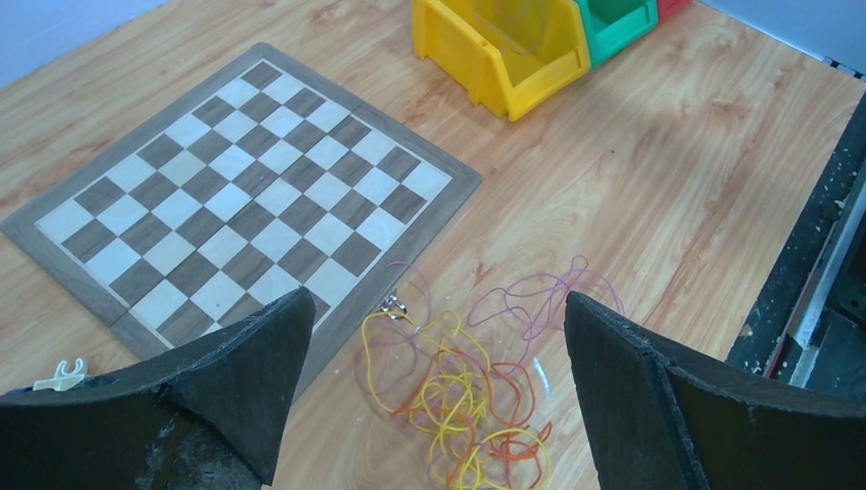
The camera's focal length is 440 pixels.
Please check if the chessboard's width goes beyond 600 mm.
No
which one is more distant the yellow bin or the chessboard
The yellow bin
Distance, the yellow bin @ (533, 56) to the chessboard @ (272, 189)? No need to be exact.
331 mm
